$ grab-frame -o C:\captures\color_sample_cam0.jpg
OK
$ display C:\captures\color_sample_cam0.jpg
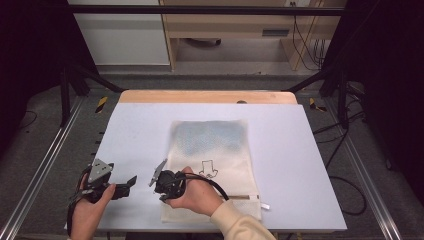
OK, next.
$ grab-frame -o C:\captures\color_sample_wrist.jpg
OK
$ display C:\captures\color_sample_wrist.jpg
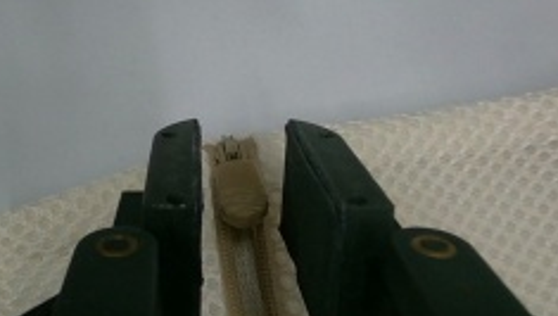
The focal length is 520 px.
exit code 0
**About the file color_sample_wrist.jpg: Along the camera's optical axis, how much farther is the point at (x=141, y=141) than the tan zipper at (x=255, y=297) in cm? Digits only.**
3.2

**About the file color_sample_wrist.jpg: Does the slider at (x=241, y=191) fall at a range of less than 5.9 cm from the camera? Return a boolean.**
False

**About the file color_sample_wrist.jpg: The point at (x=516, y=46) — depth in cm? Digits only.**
14.9

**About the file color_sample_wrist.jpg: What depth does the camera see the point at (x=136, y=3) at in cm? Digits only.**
13.9

